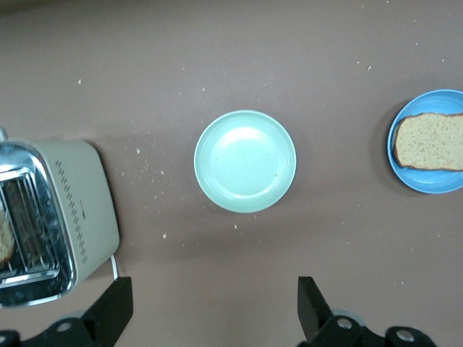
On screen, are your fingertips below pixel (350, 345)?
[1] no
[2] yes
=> 1
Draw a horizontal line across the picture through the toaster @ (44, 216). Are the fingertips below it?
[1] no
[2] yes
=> 2
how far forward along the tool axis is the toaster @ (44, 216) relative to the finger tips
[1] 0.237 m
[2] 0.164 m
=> 1
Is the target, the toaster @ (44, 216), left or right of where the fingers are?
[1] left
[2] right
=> 1
